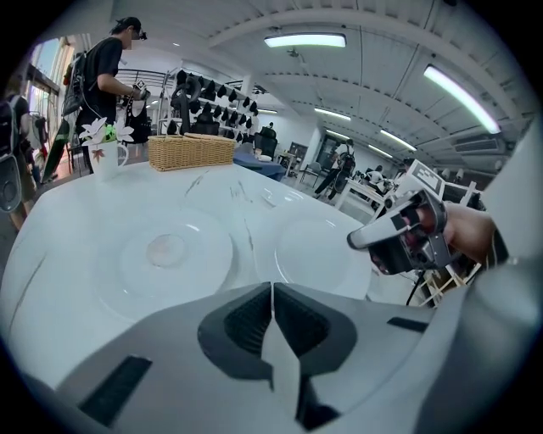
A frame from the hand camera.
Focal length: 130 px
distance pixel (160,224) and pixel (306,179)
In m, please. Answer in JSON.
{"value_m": 4.534}

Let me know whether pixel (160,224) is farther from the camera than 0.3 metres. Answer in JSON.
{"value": false}

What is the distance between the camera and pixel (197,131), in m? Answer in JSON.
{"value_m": 1.649}

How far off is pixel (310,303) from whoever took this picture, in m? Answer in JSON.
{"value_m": 0.069}

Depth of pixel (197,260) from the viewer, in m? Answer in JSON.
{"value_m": 0.118}

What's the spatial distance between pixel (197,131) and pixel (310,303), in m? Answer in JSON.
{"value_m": 2.456}

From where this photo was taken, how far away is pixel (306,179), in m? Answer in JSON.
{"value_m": 4.231}

